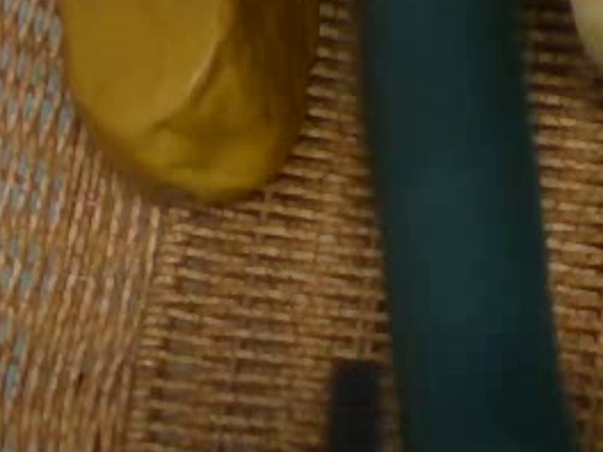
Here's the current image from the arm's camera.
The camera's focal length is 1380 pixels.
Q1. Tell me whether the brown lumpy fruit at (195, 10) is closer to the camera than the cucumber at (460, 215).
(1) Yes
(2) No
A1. 2

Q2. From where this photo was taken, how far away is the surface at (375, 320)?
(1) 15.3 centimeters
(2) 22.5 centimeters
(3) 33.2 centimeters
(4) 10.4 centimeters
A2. 3

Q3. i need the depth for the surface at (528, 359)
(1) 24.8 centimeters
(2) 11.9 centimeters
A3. 1

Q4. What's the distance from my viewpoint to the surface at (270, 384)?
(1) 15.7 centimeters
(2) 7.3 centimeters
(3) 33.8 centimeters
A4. 3

